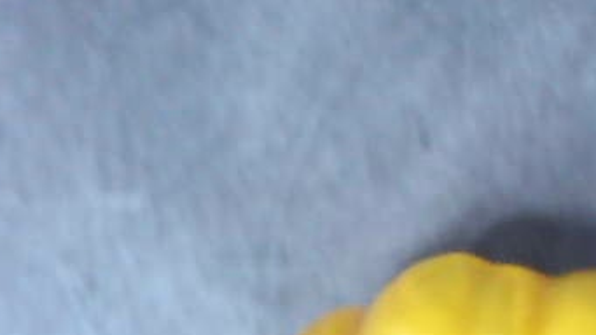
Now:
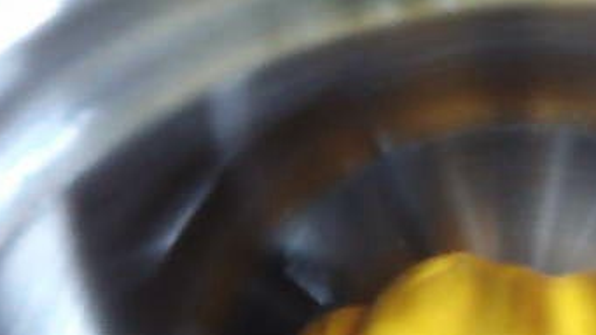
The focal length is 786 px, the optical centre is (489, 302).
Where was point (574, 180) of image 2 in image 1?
out of view
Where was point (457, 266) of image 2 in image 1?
moved
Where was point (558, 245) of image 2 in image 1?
out of view
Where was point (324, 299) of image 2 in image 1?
out of view
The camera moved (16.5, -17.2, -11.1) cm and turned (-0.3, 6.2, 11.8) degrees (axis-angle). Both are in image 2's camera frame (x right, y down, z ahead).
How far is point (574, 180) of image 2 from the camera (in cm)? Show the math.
Same point in image 1: out of view, so can't triangulate
Estimated depth ≈ 12.9 cm
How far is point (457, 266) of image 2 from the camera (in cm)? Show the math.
Same point in image 1: it moved, so can't triangulate
Estimated depth ≈ 9.6 cm
